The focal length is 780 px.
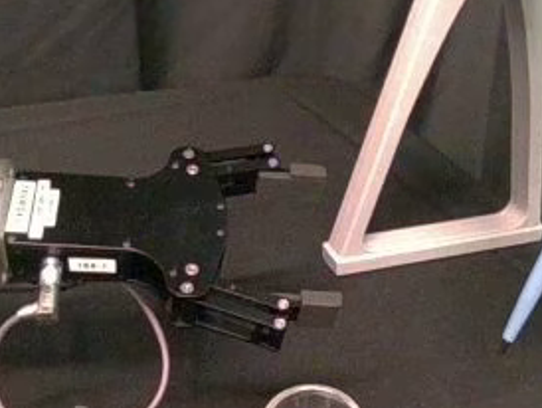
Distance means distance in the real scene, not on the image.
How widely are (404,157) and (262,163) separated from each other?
12.17 inches

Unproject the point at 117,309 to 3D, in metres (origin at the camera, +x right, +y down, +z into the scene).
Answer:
(-0.094, 0.065, 0.471)

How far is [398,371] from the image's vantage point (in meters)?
0.442

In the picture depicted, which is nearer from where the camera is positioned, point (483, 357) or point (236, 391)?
point (236, 391)

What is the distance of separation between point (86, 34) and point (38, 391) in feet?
1.364

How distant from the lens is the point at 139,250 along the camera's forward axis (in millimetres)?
338

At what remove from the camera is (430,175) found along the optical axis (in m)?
0.650

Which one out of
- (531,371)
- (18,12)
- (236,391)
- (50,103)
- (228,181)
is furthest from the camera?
(50,103)

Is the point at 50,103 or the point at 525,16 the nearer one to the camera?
the point at 525,16

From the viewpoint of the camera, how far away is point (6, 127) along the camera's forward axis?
27.71 inches

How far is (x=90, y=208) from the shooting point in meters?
0.348

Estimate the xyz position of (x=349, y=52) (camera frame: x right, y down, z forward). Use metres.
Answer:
(0.081, -0.157, 0.837)

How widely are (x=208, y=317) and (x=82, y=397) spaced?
111 millimetres

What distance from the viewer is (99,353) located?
43.6cm

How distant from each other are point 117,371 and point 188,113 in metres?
0.365

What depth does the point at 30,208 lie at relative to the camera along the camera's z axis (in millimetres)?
340

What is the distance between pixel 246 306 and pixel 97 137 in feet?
1.303

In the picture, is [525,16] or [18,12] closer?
[525,16]

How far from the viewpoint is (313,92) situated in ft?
2.623

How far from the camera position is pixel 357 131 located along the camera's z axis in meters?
0.721

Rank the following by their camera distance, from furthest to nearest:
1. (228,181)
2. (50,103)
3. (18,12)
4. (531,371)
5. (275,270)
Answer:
(50,103)
(18,12)
(275,270)
(531,371)
(228,181)

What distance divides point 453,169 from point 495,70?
9.12 inches

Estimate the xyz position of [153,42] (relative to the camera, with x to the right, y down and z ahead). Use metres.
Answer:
(-0.116, -0.156, 0.777)
